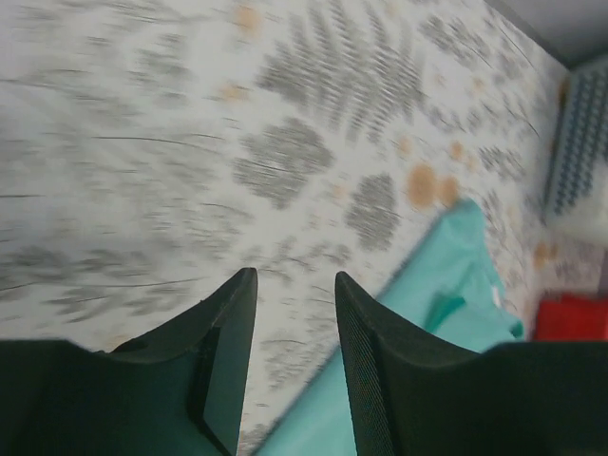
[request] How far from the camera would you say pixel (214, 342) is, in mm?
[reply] approximately 78 mm
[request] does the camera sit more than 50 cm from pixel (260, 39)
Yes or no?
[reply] no
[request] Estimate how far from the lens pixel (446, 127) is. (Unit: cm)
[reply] approximately 32.8 cm
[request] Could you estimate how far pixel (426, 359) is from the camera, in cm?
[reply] approximately 6.2 cm
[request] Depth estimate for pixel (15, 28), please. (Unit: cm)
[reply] approximately 15.4 cm
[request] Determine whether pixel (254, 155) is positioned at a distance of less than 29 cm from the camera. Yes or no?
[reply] yes
